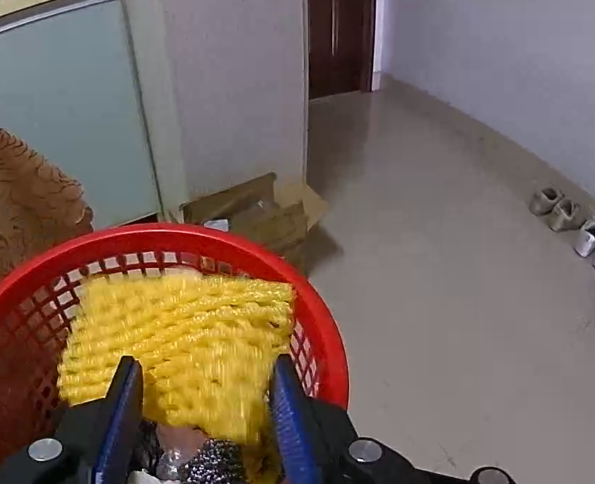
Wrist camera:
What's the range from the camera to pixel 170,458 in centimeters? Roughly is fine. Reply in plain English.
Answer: Close to 25cm.
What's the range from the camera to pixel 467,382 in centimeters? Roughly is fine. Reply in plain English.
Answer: Close to 95cm.
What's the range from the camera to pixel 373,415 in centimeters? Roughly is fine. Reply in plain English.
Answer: Close to 88cm.
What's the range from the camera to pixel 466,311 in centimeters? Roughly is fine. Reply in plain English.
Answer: Close to 112cm.
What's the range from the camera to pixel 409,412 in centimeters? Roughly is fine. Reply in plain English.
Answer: Close to 89cm.
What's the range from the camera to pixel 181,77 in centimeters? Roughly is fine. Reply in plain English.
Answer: Close to 80cm.
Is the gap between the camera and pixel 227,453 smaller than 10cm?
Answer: No
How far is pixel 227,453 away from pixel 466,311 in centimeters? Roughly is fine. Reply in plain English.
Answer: Estimated: 101cm.
